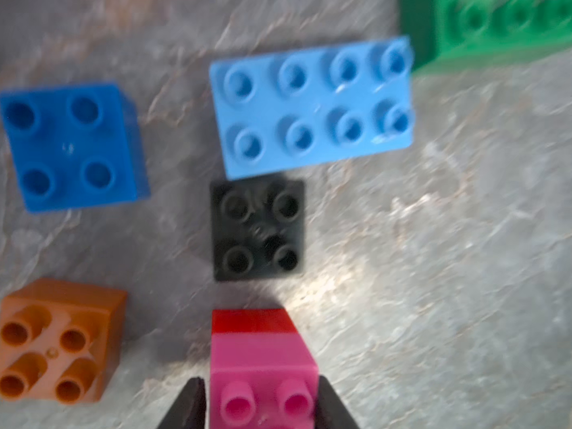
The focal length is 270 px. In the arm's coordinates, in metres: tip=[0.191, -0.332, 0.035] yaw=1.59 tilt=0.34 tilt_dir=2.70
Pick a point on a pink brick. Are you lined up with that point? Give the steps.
Pink brick: pixel (263, 402)
Going straight down, the gripper lands at: (251, 392)
Offset right in the picture ~ 0.001 m
Offset up in the picture ~ 0.008 m (as if seen from straight overhead; perspective puts the point's pixel below the landing spot)
Picture right, in the arm's axes = (cos(yaw), sin(yaw)) = (cos(1.59), sin(1.59)) = (-0.019, 1.000)
Picture up, in the arm's axes = (-sin(yaw), cos(yaw)) = (-1.000, -0.019)
Move = offset right * picture right + offset up * picture up = 0.001 * (-0.019, 1.000) + 0.008 * (-1.000, -0.019) = (-0.008, 0.001) m
Target = tip + move = (0.191, -0.332) + (-0.008, 0.001) = (0.183, -0.331) m
Length of the move = sqrt((-0.008)**2 + 0.001**2) = 0.008 m
Lined up (within 0.02 m)? 0.008 < 0.02, so yes
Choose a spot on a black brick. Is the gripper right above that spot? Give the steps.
Black brick: pixel (259, 231)
Going straight down, the gripper lands at: (251, 392)
Offset right in the picture ~ 0.004 m
Offset up in the picture ~ 0.053 m
Picture right, in the arm's axes = (cos(yaw), sin(yaw)) = (cos(1.59), sin(1.59)) = (-0.019, 1.000)
Picture up, in the arm's axes = (-sin(yaw), cos(yaw)) = (-1.000, -0.019)
Move = offset right * picture right + offset up * picture up = 0.004 * (-0.019, 1.000) + 0.053 * (-1.000, -0.019) = (-0.053, 0.003) m
Target = tip + move = (0.191, -0.332) + (-0.053, 0.003) = (0.138, -0.329) m
Length of the move = sqrt((-0.053)**2 + 0.003**2) = 0.053 m
Lined up (within 0.02 m)? 0.053 >= 0.02, so no
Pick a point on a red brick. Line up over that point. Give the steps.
Red brick: pixel (250, 322)
Going straight down, the gripper lands at: (251, 392)
Offset right in the picture ~ 0.002 m
Offset up in the picture ~ 0.018 m
Picture right, in the arm's axes = (cos(yaw), sin(yaw)) = (cos(1.59), sin(1.59)) = (-0.019, 1.000)
Picture up, in the arm's axes = (-sin(yaw), cos(yaw)) = (-1.000, -0.019)
Move = offset right * picture right + offset up * picture up = 0.002 * (-0.019, 1.000) + 0.018 * (-1.000, -0.019) = (-0.018, 0.002) m
Target = tip + move = (0.191, -0.332) + (-0.018, 0.002) = (0.173, -0.330) m
Length of the move = sqrt((-0.018)**2 + 0.002**2) = 0.018 m
Lined up to begin with (within 0.02 m)? 0.018 < 0.02, so yes
